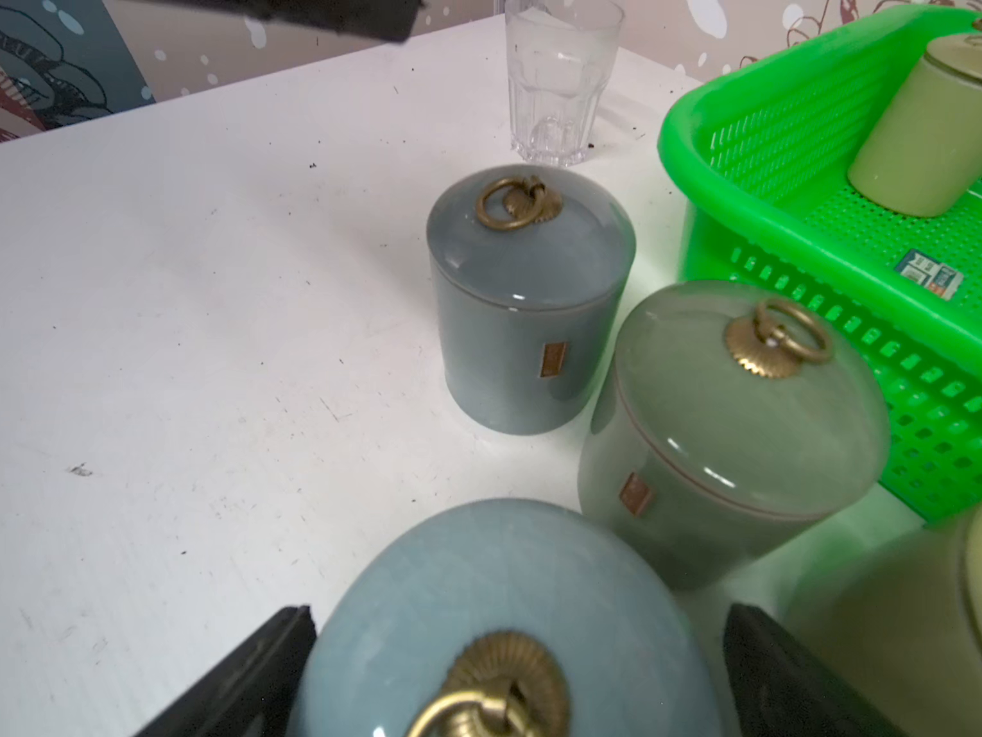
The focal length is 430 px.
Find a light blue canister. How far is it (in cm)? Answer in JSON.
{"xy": [483, 574], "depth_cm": 8.6}
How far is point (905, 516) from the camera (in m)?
0.196
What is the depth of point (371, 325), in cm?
24.3
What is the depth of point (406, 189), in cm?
31.9
